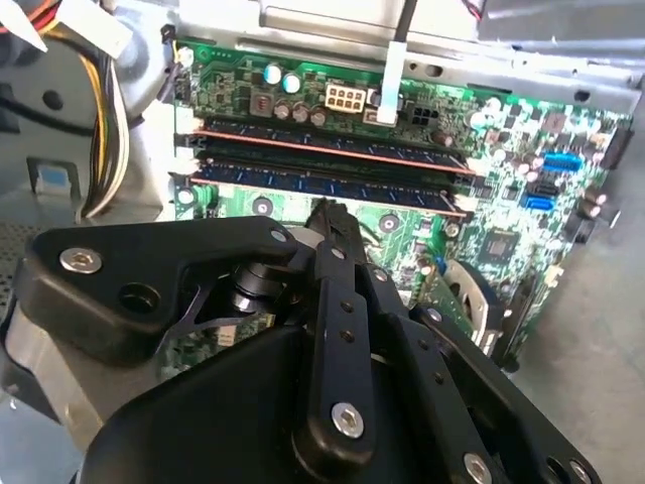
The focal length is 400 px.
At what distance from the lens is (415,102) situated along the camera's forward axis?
205 millimetres

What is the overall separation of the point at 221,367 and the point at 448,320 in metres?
0.074

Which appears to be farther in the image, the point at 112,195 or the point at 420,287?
the point at 420,287

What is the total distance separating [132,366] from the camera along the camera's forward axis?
67mm

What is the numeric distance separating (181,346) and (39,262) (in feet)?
0.748

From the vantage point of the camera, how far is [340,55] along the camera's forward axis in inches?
8.01

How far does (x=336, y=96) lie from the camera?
192 millimetres

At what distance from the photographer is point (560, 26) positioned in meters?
0.141

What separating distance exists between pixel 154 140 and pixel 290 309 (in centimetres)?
15.7

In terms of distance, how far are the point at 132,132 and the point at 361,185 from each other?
128 millimetres

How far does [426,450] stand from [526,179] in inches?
7.93

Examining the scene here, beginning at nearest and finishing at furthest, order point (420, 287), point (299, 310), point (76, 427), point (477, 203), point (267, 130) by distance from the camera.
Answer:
point (76, 427) < point (299, 310) < point (267, 130) < point (477, 203) < point (420, 287)

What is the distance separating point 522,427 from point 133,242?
0.293 ft

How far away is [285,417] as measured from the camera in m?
0.066

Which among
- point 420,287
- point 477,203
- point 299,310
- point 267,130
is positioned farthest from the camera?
point 420,287

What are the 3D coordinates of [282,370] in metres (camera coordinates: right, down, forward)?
(-0.007, 0.024, 0.075)

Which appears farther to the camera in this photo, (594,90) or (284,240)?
(594,90)

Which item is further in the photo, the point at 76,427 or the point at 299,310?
the point at 299,310

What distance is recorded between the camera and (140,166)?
0.225 m

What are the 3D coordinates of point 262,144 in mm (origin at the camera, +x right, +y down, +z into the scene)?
(-30, -49, 202)

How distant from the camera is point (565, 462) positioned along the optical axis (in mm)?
78

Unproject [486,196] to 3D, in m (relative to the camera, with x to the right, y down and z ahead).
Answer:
(0.096, -0.026, 0.230)

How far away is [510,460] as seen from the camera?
82 mm
